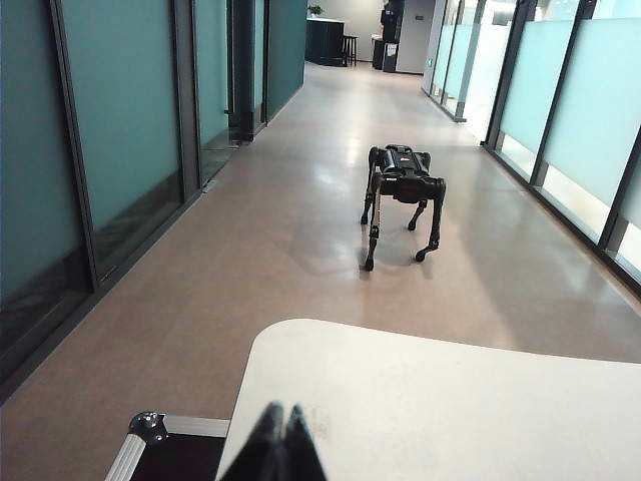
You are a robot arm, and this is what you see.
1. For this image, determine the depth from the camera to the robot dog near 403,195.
~81 in.
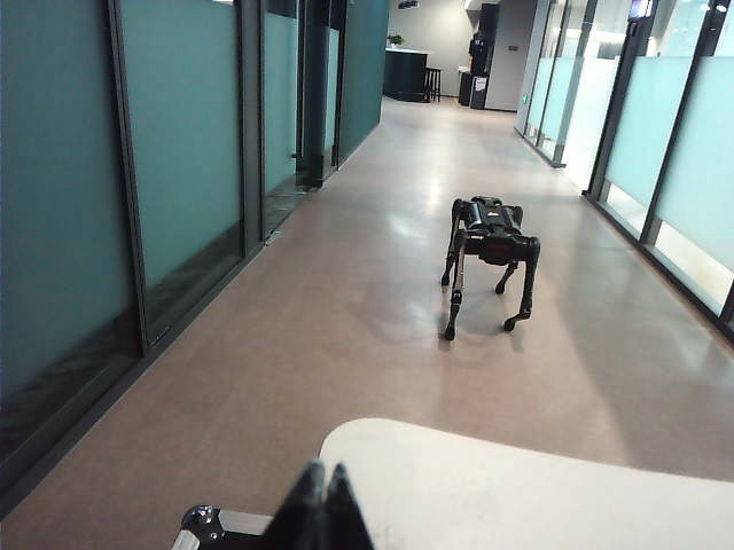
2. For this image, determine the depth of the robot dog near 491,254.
~81 in.
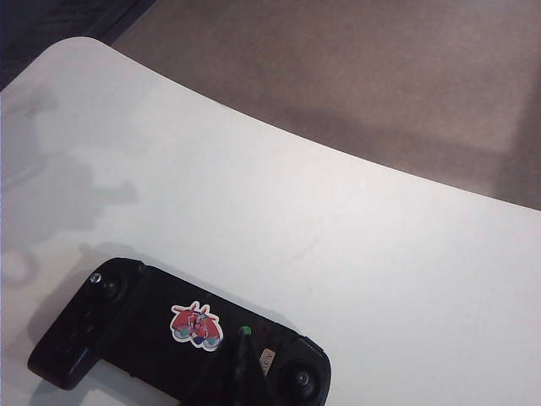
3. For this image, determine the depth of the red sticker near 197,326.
~12 in.
